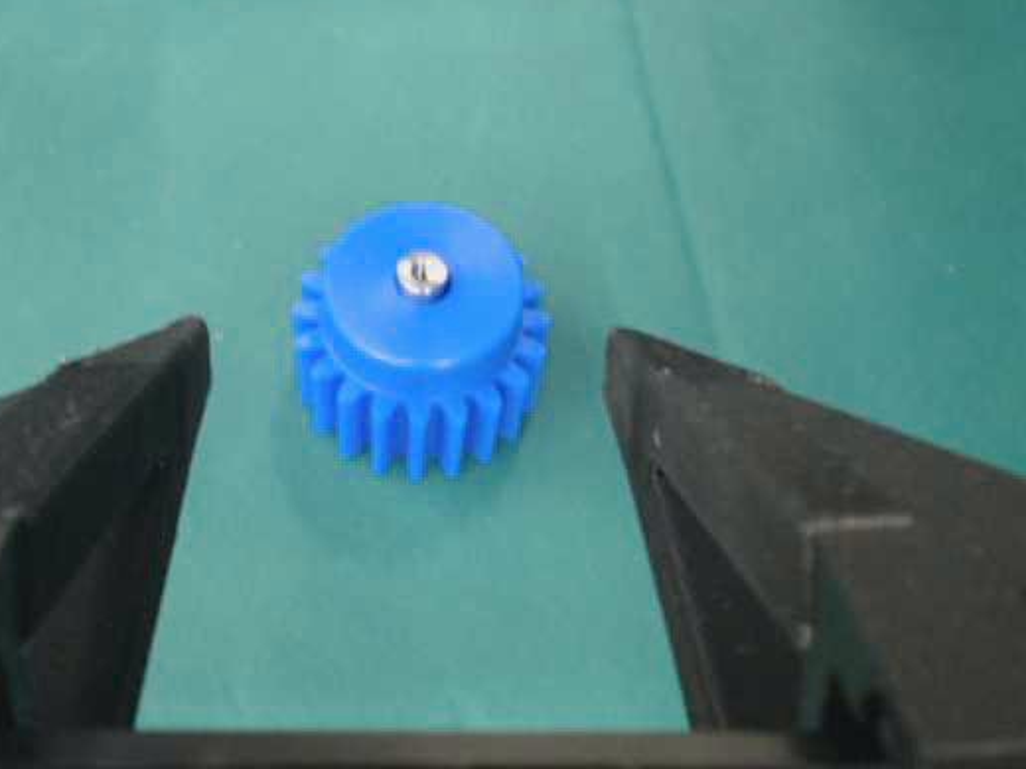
The gear at (421,324) has a width of 6.3 centimeters.
